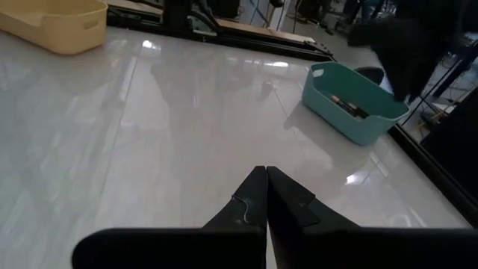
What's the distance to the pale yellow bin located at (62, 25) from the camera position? 12.6 inches
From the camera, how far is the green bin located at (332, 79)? 17.9 inches
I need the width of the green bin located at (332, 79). 5.8 inches
